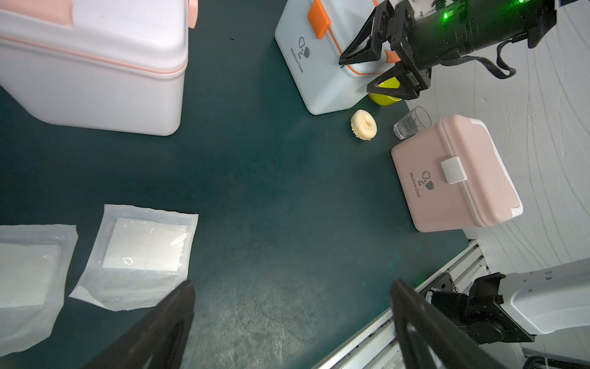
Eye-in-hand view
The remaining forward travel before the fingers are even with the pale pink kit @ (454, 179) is 0.297 meters.
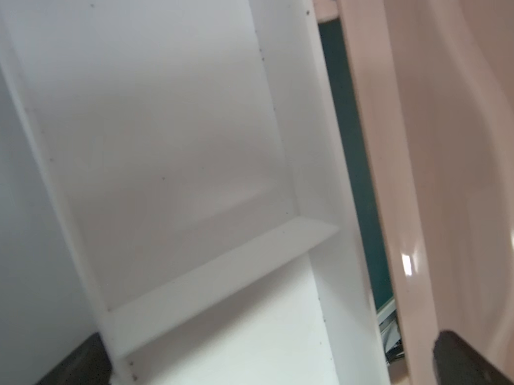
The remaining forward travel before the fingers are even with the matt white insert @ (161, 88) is 0.036 meters.
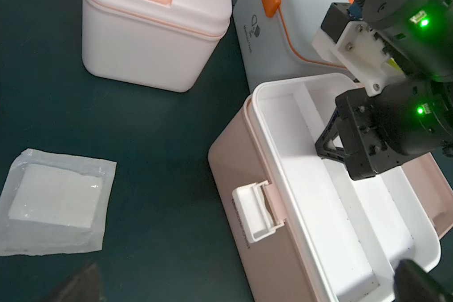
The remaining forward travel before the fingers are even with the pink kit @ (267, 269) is 0.147 meters.
